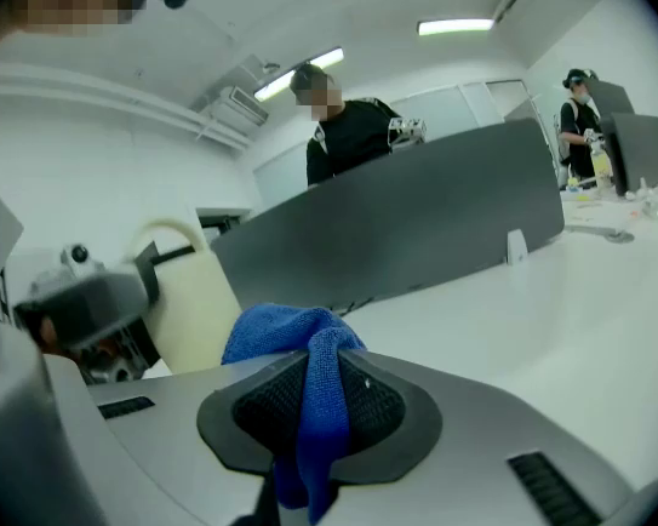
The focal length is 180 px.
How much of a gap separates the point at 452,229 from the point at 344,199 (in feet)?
0.67

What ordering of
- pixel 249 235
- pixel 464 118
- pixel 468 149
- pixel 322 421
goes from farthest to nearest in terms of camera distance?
pixel 464 118, pixel 249 235, pixel 468 149, pixel 322 421

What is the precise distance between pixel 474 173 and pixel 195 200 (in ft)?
8.10

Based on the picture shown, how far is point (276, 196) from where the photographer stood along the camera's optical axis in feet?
8.75

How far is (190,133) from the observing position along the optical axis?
1.84 metres

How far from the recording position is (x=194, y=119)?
1453mm

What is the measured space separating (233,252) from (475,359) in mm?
501

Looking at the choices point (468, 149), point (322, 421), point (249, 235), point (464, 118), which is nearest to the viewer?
point (322, 421)

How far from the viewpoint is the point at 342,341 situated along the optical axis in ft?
0.31

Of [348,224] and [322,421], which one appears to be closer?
[322,421]

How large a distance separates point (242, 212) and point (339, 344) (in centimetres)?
310.8

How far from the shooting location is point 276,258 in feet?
1.32

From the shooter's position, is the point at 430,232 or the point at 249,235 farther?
the point at 249,235

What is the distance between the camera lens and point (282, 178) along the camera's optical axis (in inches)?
101.16

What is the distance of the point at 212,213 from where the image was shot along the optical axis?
2175 mm

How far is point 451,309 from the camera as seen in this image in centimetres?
25.8

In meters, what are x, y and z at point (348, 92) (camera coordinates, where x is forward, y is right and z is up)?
(1.997, 0.291, 2.386)

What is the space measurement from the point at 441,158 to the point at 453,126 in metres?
2.73

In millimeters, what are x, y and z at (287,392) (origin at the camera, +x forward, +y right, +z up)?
(75, -19, -61)

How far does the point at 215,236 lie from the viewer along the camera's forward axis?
2374 mm

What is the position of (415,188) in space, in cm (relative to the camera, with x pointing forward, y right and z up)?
(28.9, 15.0, 12.9)

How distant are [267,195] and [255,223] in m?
2.64

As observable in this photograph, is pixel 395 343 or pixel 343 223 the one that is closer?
pixel 395 343
